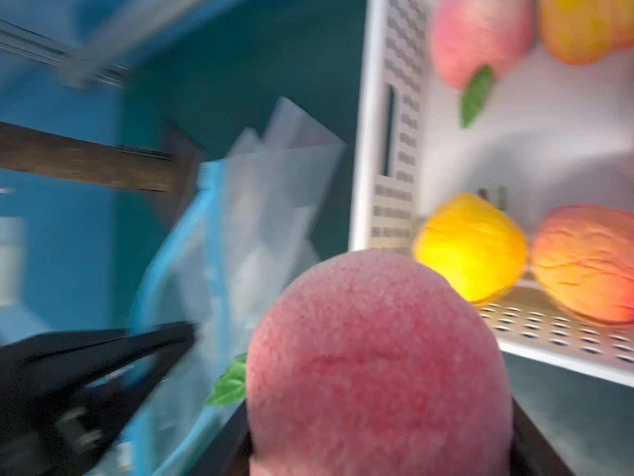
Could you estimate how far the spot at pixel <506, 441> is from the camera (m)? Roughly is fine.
0.06 metres

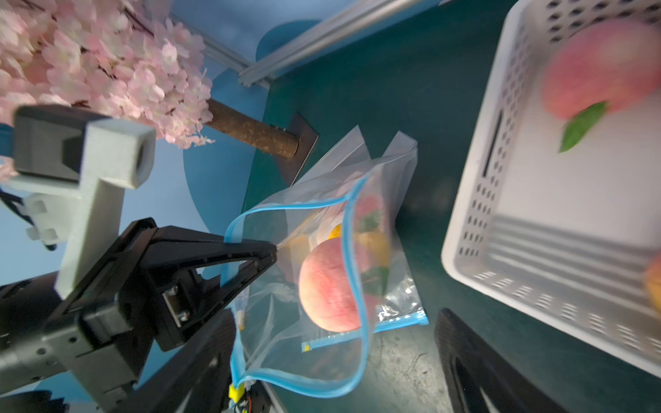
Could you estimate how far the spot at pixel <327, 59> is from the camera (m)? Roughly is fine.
0.57 metres

